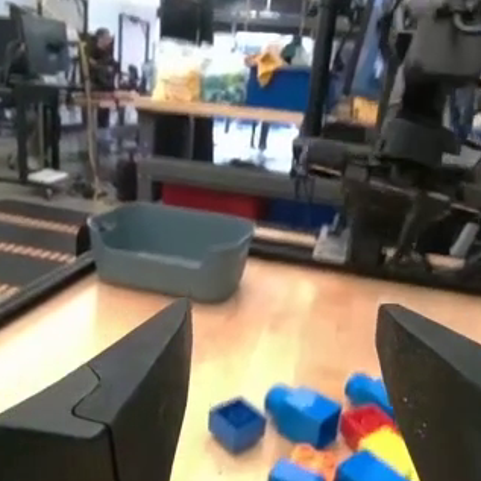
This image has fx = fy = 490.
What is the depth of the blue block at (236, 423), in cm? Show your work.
Real size ≈ 3.9 cm
Opposite edges: (218, 405), (255, 443)
Size in the image = √((255 - 218)² + (443 - 405)²) = 53 px
Depth = focal length × real size / size in the image = 490 × 3.9 / 53 = 36.1 cm
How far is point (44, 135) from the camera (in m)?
4.320
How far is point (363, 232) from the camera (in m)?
0.732
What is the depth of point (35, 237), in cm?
312.0
